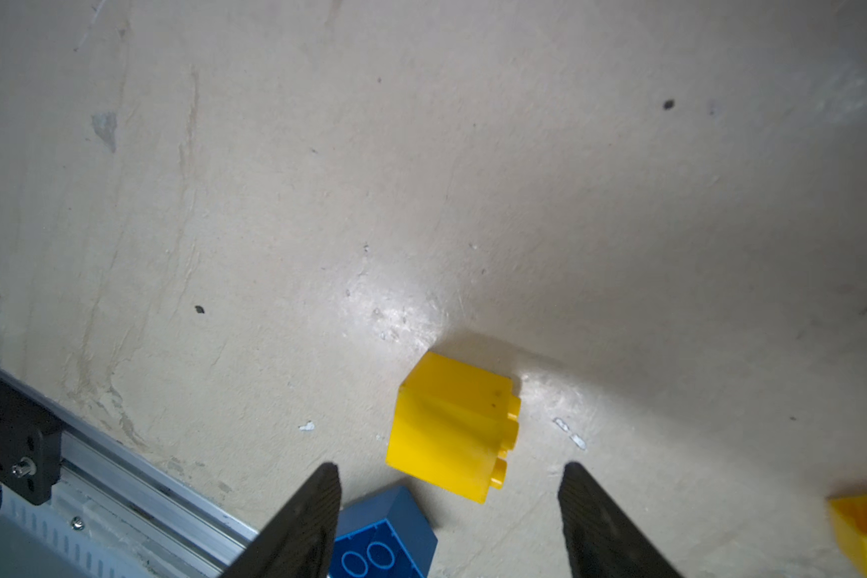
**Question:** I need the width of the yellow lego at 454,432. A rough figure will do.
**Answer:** 45 millimeters wide.

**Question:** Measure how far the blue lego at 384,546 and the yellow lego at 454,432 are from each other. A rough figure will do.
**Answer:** I get 77 millimeters.

